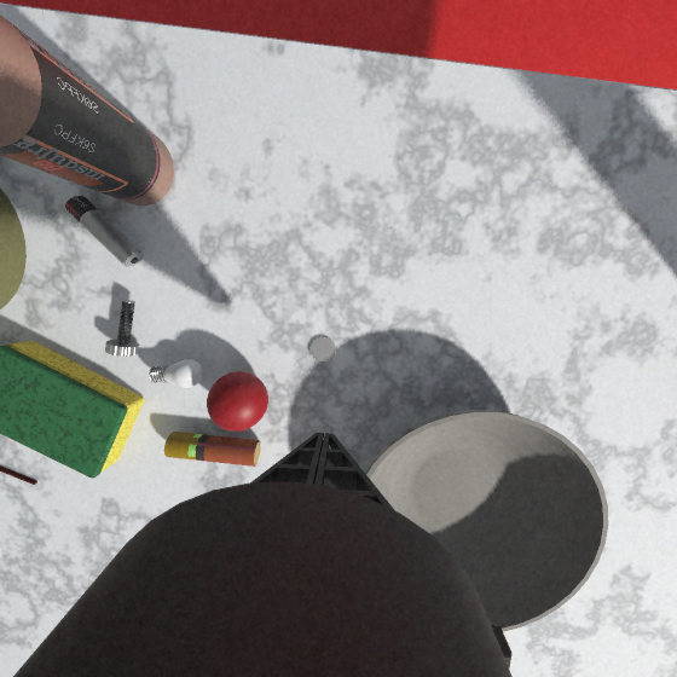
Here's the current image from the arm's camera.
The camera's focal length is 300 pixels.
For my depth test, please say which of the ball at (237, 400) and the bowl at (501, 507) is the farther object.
The bowl.
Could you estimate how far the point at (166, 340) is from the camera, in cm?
22.2 centimetres.
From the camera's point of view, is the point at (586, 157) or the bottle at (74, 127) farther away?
The point at (586, 157).
